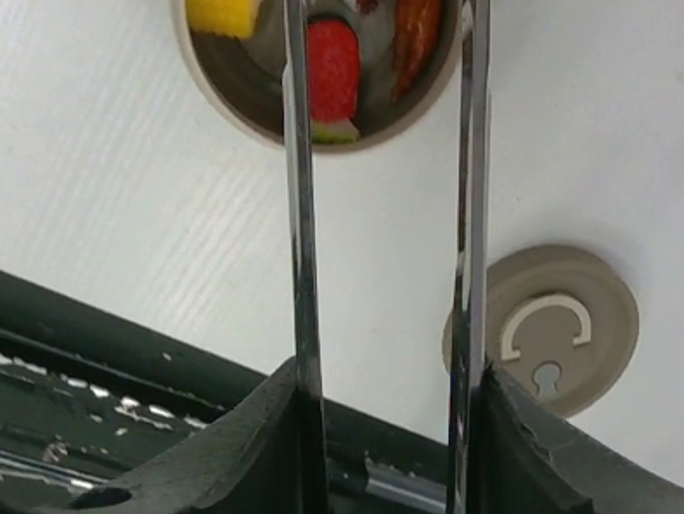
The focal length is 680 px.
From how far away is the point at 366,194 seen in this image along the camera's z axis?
1.129 ft

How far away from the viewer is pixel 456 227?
356mm

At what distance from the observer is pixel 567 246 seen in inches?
14.66

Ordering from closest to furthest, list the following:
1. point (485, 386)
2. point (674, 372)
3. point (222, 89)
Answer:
point (485, 386), point (222, 89), point (674, 372)

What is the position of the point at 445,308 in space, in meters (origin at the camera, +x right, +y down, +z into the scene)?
(0.059, 0.030, 0.381)

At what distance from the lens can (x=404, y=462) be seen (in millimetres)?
441

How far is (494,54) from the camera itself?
1.056 ft

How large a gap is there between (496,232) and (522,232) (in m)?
0.015

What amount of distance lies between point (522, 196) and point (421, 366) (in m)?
0.116

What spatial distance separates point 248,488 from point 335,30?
0.238 meters

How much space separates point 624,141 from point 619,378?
0.475 feet

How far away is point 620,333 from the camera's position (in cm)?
38.5

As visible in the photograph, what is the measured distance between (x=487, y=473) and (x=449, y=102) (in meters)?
0.248

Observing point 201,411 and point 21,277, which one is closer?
point 21,277

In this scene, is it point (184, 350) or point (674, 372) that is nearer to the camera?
point (184, 350)

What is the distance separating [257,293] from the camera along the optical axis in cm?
36.0

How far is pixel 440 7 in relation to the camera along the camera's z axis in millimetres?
289

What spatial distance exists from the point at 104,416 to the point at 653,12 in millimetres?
354

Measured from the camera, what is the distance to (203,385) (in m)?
0.388

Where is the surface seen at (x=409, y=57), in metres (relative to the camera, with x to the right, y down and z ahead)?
(0.030, -0.087, 0.300)

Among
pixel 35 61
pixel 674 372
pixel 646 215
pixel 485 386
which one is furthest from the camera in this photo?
pixel 674 372

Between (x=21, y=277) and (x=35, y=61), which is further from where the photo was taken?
(x=21, y=277)

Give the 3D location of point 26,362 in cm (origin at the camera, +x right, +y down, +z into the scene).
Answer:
(-16.1, 5.5, 35.7)
